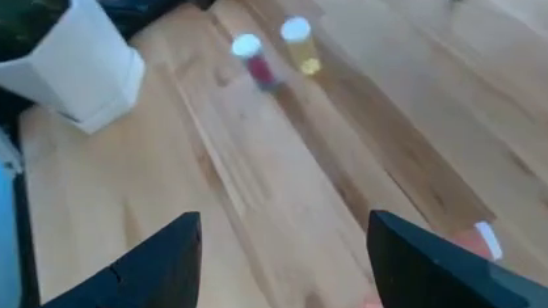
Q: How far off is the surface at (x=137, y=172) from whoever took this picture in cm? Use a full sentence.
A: The surface at (x=137, y=172) appears at a camera distance of 46.1 centimeters.
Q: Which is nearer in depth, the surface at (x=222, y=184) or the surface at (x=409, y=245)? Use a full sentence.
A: Out of the surface at (x=222, y=184) and the surface at (x=409, y=245), closest to the camera is the surface at (x=409, y=245).
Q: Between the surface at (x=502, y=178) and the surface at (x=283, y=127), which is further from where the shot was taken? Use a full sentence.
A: Between the surface at (x=283, y=127) and the surface at (x=502, y=178), the more distant from the lens is the surface at (x=283, y=127).
